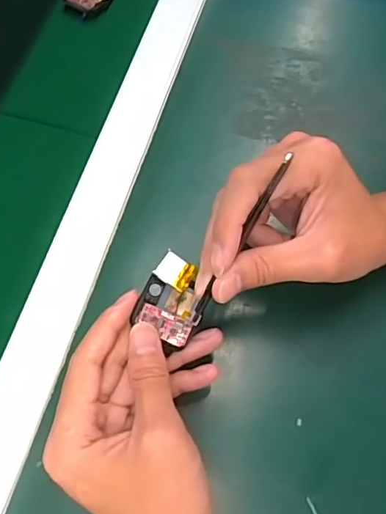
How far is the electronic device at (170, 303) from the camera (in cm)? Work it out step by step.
Endpoints: (171, 250), (167, 354)
Actual span ≈ 6.1 cm
Span in pixels = sqrt((171 - 167)^2 + (354 - 250)^2) = 104 px
Focal length ≈ 500 px
Depth = focal length * actual span / span in pixels = 500 * 6.1 / 104 = 29.3 cm
